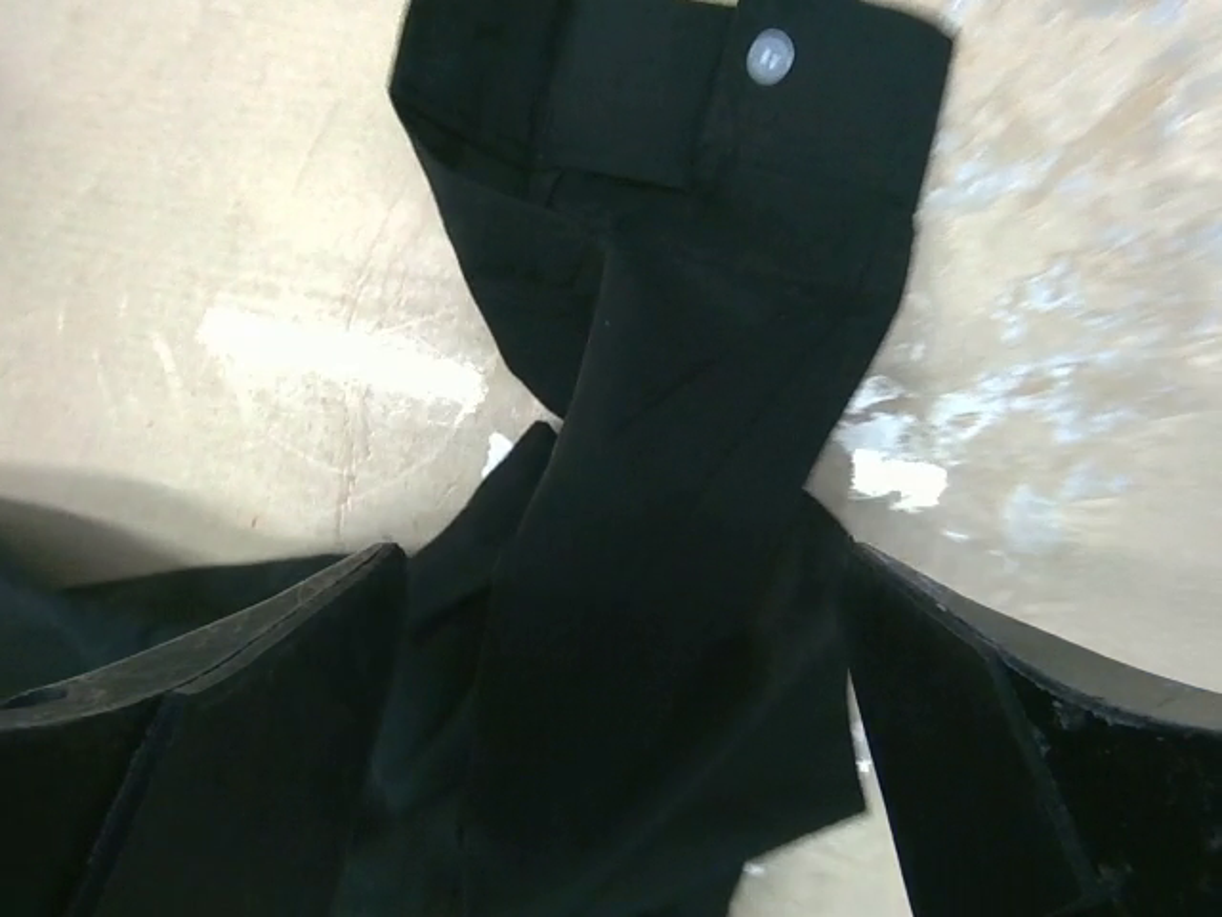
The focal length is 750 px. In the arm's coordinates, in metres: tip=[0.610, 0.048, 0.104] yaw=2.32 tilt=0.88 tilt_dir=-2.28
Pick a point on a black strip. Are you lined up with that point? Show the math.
Black strip: pixel (669, 440)
Where the gripper would land, going straight down: (647, 536)
Error right in the picture ≈ 0.006 m
Error up in the picture ≈ 0.026 m
Picture right, in the arm's axes = (cos(yaw), sin(yaw)) = (cos(2.32), sin(2.32)) = (-0.681, 0.732)
Picture up, in the arm's axes = (-sin(yaw), cos(yaw)) = (-0.732, -0.681)
Move = error right * picture right + error up * picture up = 0.006 * (-0.681, 0.732) + 0.026 * (-0.732, -0.681) = (-0.023, -0.013) m
New position = tip + move = (0.610, 0.048) + (-0.023, -0.013) = (0.587, 0.035) m
Length of the move = sqrt((-0.023)^2 + (-0.013)^2) = 0.026 m
Lined up (within 0.02 m)? 0.026 >= 0.02, so no
